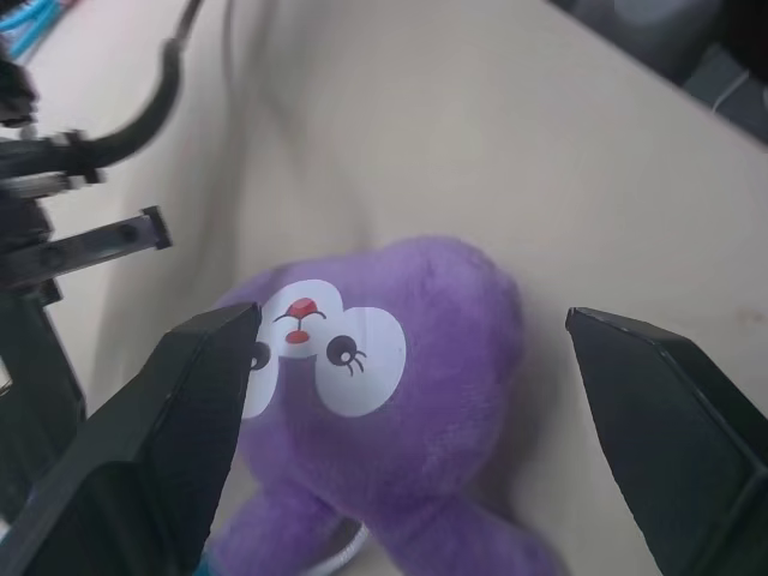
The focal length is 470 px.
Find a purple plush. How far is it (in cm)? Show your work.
Location: (396, 408)
Edge pixels: (387, 247), (387, 550)
Size in the image = 550 − 247 = 303 px
Actual size ≈ 7.8 cm
Distance = focal length × actual size / size in the image = 470 × 7.8 / 303 = 12.1 cm
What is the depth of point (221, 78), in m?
0.274
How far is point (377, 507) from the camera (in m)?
0.109
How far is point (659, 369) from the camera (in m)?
0.072
